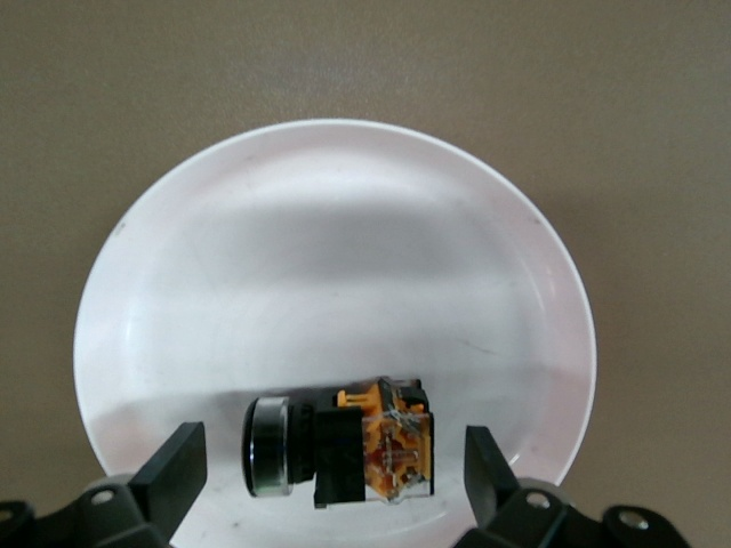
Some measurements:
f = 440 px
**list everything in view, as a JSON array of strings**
["round plate", "push-button switch", "two gripper fingers", "tabletop"]

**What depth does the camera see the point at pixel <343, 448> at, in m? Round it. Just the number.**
0.15

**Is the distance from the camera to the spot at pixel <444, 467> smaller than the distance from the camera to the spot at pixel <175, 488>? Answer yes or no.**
no

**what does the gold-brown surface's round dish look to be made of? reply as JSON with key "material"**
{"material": "plastic or glazed ceramic, hard to say which"}

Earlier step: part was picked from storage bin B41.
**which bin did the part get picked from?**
It was picked from bin B41.

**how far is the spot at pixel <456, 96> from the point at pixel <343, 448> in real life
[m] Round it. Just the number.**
0.13

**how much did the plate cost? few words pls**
Can't tell from a photo.

